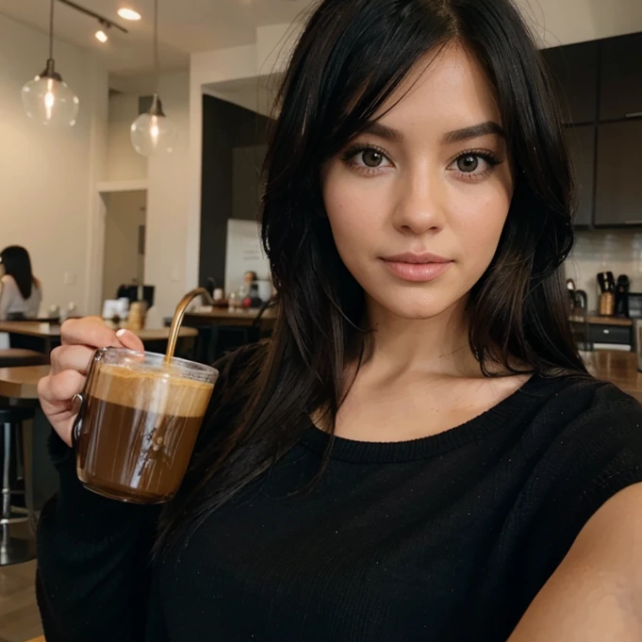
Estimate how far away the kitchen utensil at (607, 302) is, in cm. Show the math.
Edges: (607, 291), (606, 316)
Physical size: about 16.8 cm
Size in the image = sqrt((607 - 606)^2 + (316 - 291)^2) = 25 px
Focal length: about 640 px
Depth = focal length * physical size / size in the image = 640 * 16.8 / 25 = 430.1 cm
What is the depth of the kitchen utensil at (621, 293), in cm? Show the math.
Edges: (623, 274), (620, 316)
Physical size: about 28.6 cm
Size in the image = sqrt((623 - 620)^2 + (316 - 274)^2) = 42 px
Depth = focal length * physical size / size in the image = 640 * 28.6 / 42 = 435.8 cm
